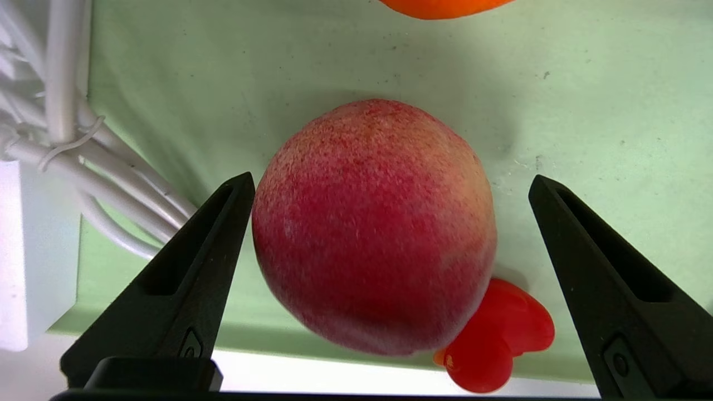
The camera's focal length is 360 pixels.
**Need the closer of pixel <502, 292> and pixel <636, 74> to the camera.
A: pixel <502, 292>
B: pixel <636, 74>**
B: pixel <636, 74>

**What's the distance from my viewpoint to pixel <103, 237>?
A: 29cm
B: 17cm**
B: 17cm

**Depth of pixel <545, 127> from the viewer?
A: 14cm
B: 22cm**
A: 14cm

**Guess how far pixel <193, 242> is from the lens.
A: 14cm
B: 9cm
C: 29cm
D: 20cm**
B: 9cm

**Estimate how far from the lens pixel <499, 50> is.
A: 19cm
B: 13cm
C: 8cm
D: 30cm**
B: 13cm

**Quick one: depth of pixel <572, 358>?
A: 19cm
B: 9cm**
A: 19cm

